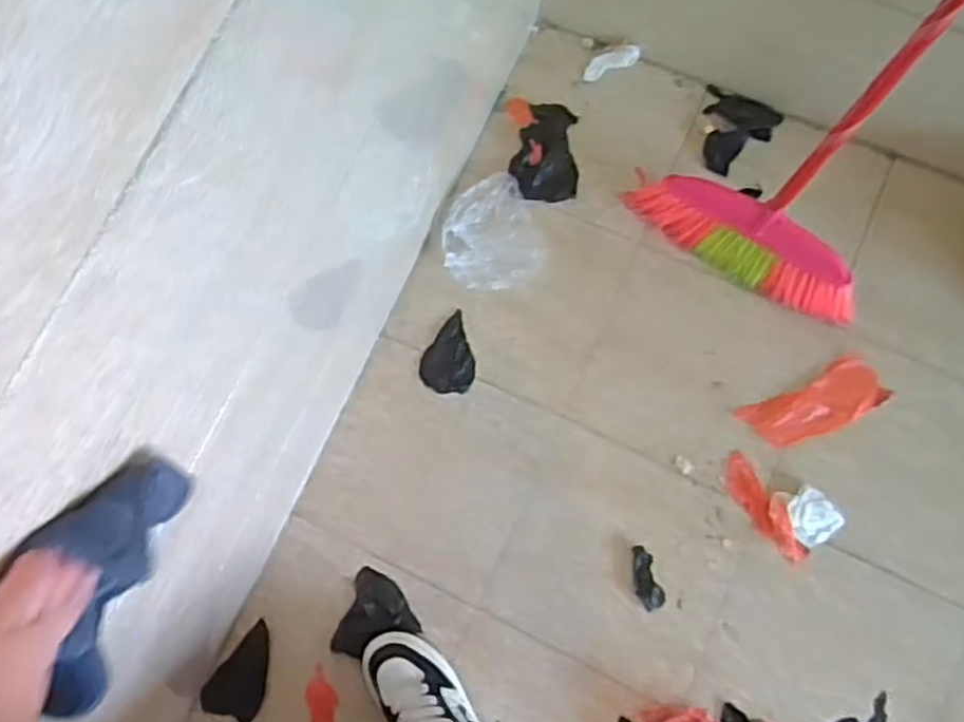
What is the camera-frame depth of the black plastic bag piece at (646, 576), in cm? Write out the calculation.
Edge pixels: (633, 545), (655, 610)
Real size parallel to the image plane: about 9.7 cm
Size in the image = sqrt((655 - 633)^2 + (610 - 545)^2) = 69 px
Focal length: about 800 px
Distance = focal length * real size / size in the image = 800 * 9.7 / 69 = 112.5 cm
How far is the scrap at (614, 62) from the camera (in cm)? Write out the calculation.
Edge pixels: (581, 75), (641, 49)
Real size parallel to the image plane: about 11.9 cm
Size in the image = sqrt((641 - 581)^2 + (75 - 49)^2) = 65 px
Distance = focal length * real size / size in the image = 800 * 11.9 / 65 = 146.5 cm
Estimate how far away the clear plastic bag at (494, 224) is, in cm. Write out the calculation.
Edge pixels: (495, 172), (495, 291)
Real size parallel to the image plane: about 19.1 cm
Size in the image = 291 - 172 = 119 px
Distance = focal length * real size / size in the image = 800 * 19.1 / 119 = 128.4 cm
